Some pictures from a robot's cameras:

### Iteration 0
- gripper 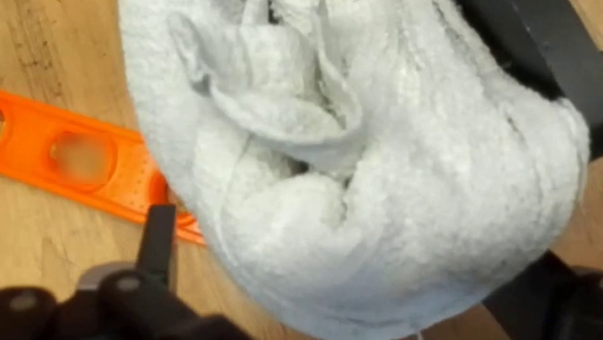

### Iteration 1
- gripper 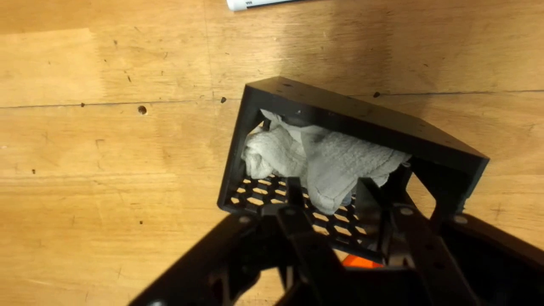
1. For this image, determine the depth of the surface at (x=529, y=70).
The camera is 26.1 cm from the surface at (x=529, y=70).
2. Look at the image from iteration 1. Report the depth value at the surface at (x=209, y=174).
It's about 33.5 cm away.
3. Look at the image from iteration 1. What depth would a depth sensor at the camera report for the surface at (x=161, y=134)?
33.2 cm, roughly.
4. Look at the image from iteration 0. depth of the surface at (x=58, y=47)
It's 31.1 cm away.
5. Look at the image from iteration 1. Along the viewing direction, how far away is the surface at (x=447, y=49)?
Roughly 26.7 cm from the viewpoint.
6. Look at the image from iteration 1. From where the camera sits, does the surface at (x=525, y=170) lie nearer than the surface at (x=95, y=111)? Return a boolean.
true
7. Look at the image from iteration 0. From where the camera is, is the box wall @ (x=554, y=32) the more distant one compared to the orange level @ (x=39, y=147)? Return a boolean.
false
